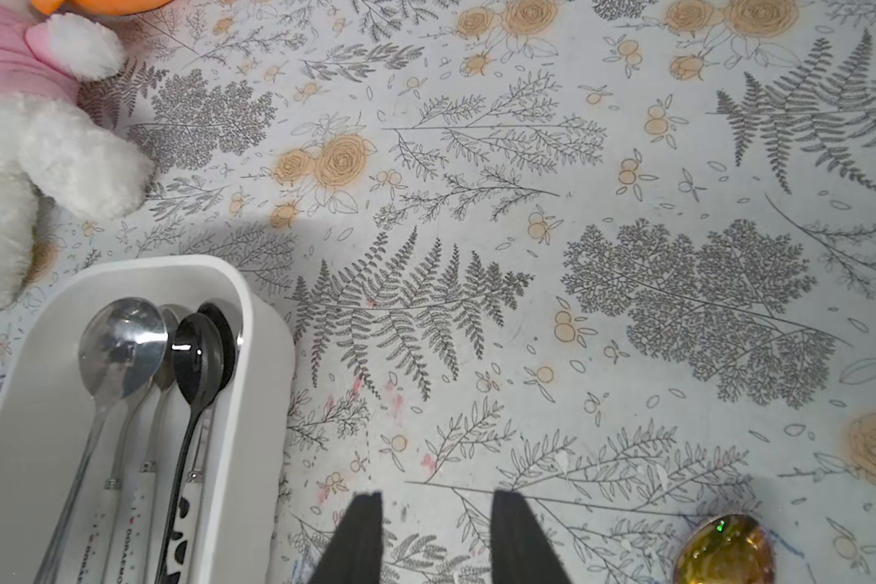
### from the fingertips, is the spoon at column 724, row 569 under 9 cm away
Yes or no?
No.

